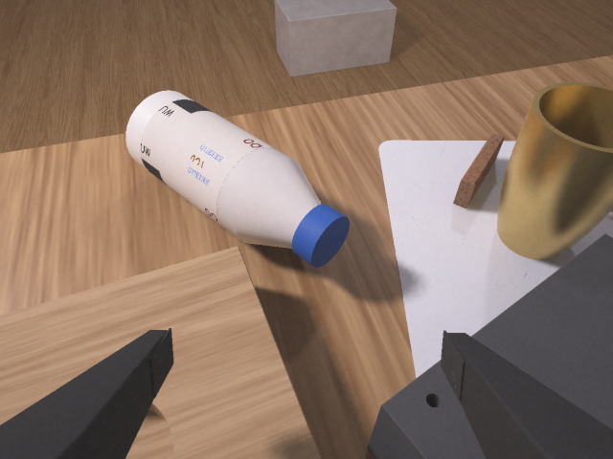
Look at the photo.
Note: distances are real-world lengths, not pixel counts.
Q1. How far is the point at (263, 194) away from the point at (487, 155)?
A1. 14.9 centimeters

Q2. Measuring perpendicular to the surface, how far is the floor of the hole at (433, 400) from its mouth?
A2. 0.8 centimeters

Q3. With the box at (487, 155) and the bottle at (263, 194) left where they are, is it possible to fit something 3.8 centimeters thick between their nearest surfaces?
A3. Yes

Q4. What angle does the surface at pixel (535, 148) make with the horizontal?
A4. 89 deg

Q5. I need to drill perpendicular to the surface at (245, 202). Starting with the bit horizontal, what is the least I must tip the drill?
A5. 35 deg

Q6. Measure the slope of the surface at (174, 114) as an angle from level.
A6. 8 deg

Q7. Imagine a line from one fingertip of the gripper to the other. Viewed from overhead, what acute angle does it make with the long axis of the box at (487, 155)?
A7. 57 deg

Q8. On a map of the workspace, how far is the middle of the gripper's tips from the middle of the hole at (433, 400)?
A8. 4.3 centimeters

